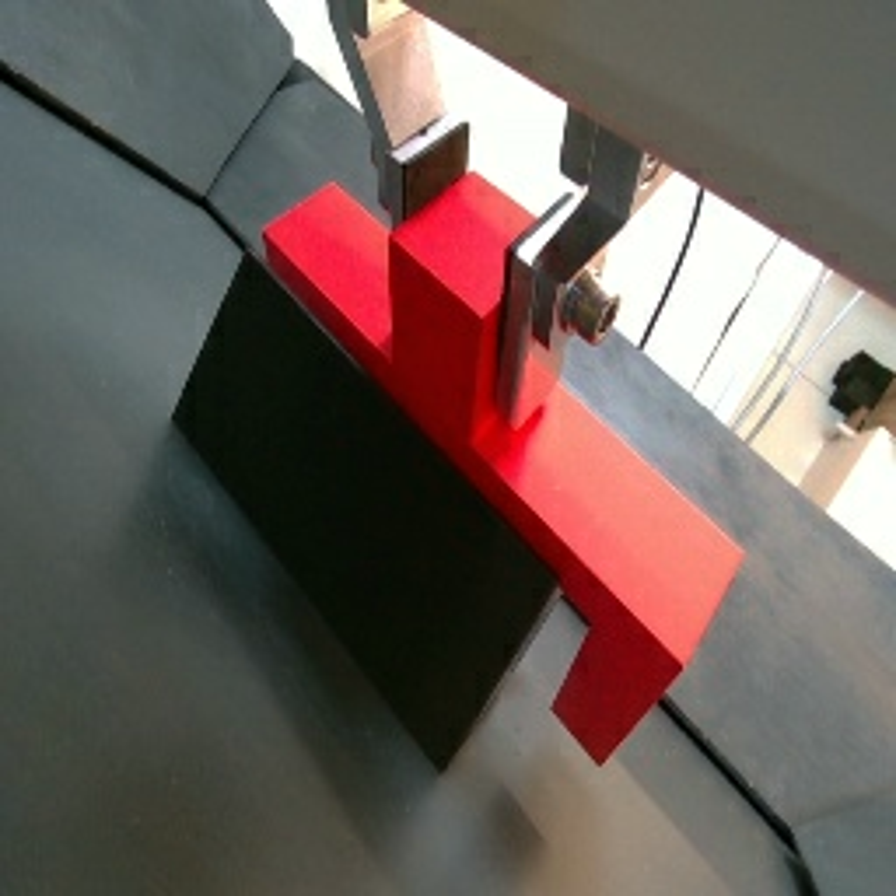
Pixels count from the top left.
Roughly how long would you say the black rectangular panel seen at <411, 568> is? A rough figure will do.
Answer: 12 cm
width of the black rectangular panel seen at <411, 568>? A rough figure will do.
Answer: 5 cm
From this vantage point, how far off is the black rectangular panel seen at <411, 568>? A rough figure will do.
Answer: 15 cm
